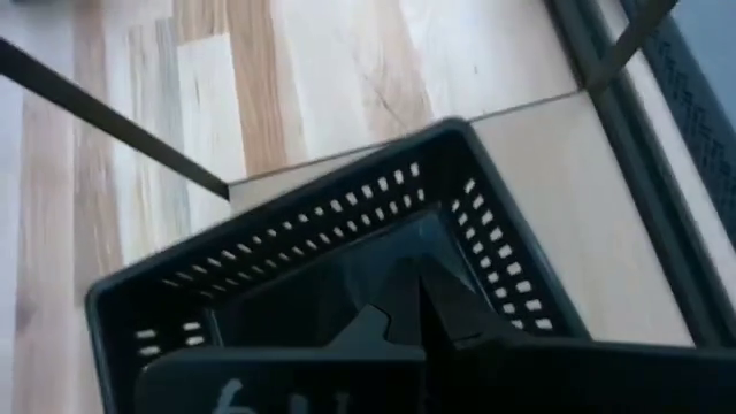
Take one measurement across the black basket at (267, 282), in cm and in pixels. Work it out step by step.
Real span ~ 16.3 cm
Opposite edges: (88, 298), (527, 227)
Apparent span = sqrt((527 - 88)**2 + (298 - 227)**2) = 445 px
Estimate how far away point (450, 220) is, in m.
0.186
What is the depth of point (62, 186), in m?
0.274
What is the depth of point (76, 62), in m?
0.301
